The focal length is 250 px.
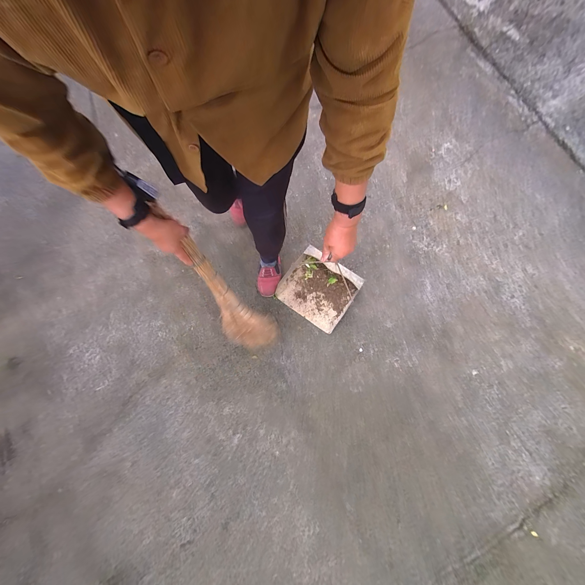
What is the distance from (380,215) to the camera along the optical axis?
1226 mm

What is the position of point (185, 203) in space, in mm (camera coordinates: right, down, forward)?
(-532, -441, 1254)

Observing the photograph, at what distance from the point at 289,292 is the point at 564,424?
1215 mm

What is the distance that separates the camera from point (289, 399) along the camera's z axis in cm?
104.4

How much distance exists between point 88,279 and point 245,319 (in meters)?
0.841

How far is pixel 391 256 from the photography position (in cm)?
118.0

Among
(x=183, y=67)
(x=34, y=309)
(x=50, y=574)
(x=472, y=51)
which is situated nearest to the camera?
(x=183, y=67)

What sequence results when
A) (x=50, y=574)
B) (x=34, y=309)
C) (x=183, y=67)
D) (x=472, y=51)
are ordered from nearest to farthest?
(x=183, y=67), (x=50, y=574), (x=34, y=309), (x=472, y=51)

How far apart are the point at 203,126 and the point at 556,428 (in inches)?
60.45

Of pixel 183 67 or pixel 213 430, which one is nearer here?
pixel 183 67

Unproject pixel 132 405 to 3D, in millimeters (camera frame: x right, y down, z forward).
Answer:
(-671, 473, 1061)

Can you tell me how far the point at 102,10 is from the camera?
6.87 inches

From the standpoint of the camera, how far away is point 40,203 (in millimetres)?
1279

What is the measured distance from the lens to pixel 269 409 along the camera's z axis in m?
1.036

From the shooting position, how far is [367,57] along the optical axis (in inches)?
10.06

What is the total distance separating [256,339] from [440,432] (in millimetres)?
819

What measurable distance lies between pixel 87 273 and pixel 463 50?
7.417 feet

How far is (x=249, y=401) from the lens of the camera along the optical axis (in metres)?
1.047

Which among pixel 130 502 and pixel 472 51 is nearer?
pixel 130 502

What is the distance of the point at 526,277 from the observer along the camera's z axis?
116.6 cm

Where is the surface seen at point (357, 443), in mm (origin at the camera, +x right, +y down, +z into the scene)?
(255, 594, 996)

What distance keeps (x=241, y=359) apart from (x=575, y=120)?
199.0 centimetres

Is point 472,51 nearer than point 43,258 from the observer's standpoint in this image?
No
